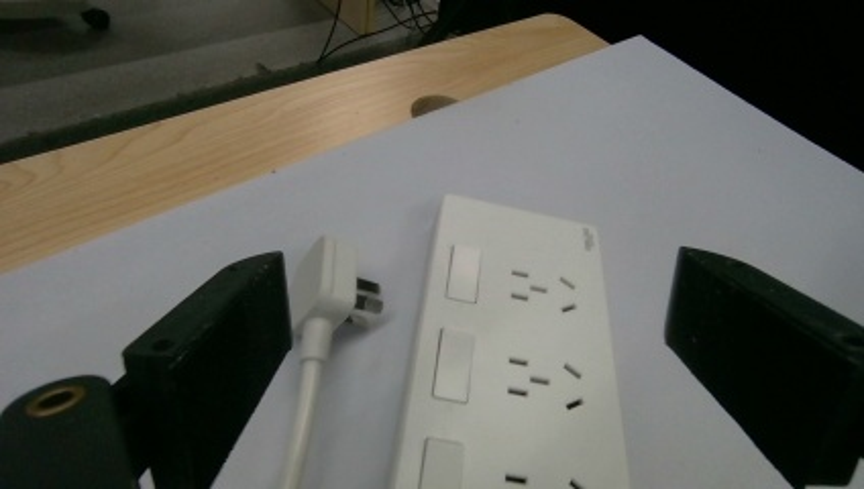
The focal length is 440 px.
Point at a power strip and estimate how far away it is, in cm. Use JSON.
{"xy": [512, 416], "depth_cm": 16.6}
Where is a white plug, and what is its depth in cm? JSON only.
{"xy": [335, 300], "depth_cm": 17.4}
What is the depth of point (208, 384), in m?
0.068
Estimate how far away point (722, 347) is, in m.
0.082
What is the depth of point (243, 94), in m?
1.252
